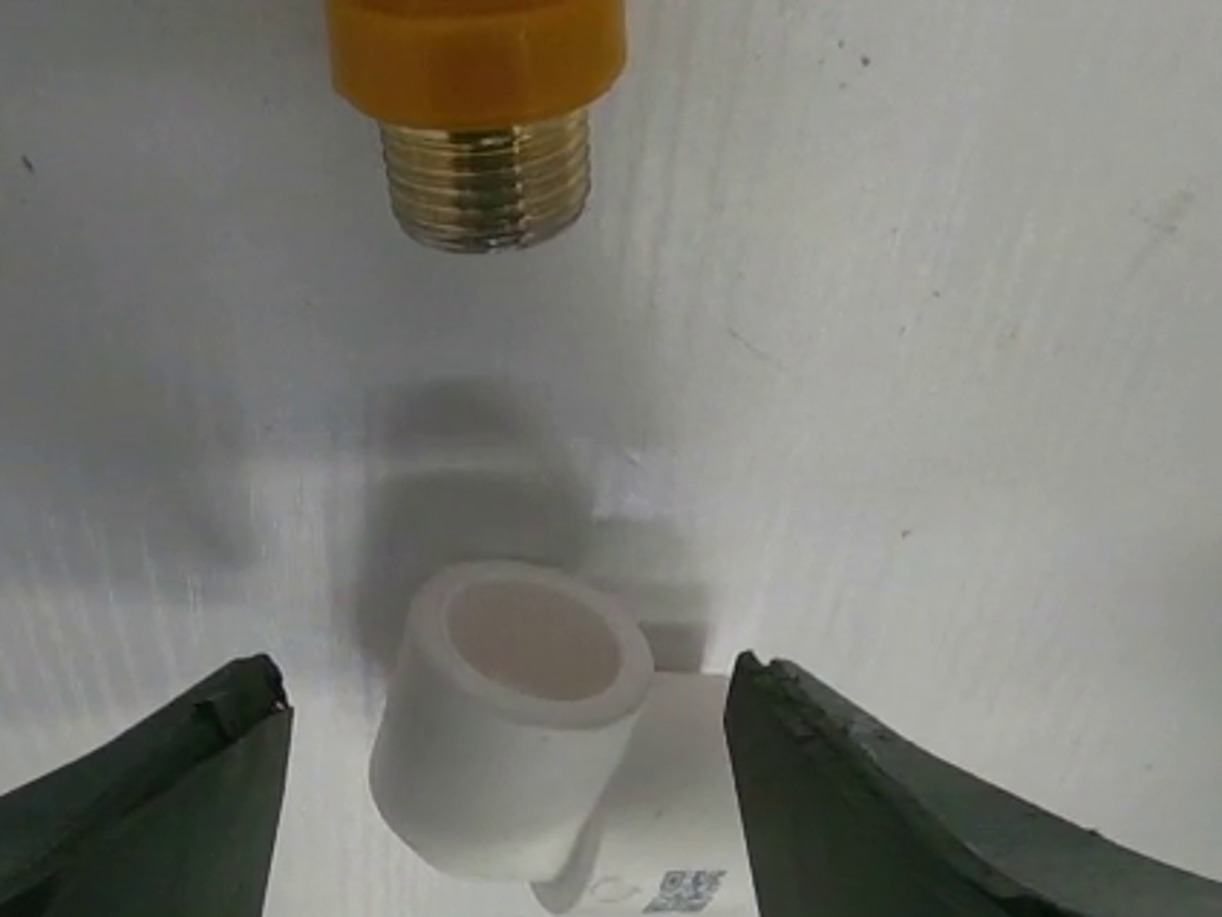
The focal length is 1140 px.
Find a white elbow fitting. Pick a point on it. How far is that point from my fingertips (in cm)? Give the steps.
Where the fingertips would meet: pixel (509, 682), depth ≈ 14.9 cm
White elbow fitting: pixel (546, 762), depth ≈ 13.7 cm
Forward = object depth - fingertip depth = 13.7 - 14.9 = -1.2 cm
Right of the fingertips ≈ 0.5 cm
Down from the fingertips ≈ 0.8 cm
Distance = sqrt(forward^2 + right^2 + down^2) = sqrt((-1.2)^2 + 0.5^2 + 0.8^2) = 1.5 cm
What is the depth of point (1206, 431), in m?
0.17
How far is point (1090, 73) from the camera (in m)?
0.13
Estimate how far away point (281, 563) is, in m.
0.15
